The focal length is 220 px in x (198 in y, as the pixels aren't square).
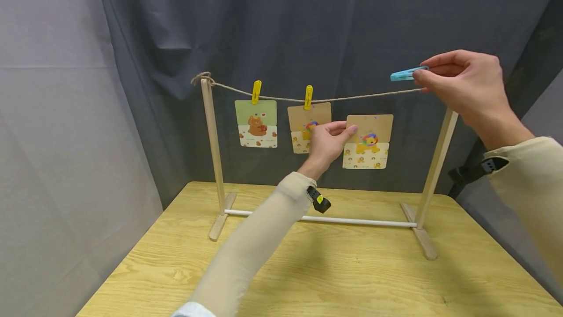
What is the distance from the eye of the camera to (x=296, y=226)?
652 millimetres

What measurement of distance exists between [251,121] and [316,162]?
0.21 m

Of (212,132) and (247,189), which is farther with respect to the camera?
(247,189)

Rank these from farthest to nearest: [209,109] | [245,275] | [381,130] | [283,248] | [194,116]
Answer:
[194,116] > [283,248] > [209,109] > [381,130] > [245,275]

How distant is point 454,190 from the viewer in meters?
0.79

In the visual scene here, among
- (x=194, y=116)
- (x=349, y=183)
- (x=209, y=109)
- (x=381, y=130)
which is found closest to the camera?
(x=381, y=130)

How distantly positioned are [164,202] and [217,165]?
0.32 m

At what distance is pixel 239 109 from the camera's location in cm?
50.9

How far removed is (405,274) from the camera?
508mm

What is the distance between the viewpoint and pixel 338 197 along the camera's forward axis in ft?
2.58

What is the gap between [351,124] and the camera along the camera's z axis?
18.00 inches

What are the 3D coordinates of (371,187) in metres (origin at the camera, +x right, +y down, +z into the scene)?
(0.363, 0.123, 0.805)

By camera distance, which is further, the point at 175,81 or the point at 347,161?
the point at 175,81

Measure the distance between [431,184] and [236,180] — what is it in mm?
645

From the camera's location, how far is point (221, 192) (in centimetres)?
65.0

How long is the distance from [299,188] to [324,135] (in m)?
0.13

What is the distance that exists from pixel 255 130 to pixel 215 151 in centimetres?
13.4

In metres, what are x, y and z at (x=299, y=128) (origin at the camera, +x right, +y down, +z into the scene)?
(0.061, -0.078, 0.512)

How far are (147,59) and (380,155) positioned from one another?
66.9 cm

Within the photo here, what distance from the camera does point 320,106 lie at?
0.48 meters

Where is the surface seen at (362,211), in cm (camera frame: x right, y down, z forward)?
(29.4, 19.9, 71.4)

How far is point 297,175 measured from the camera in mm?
397

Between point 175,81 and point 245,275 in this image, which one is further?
point 175,81
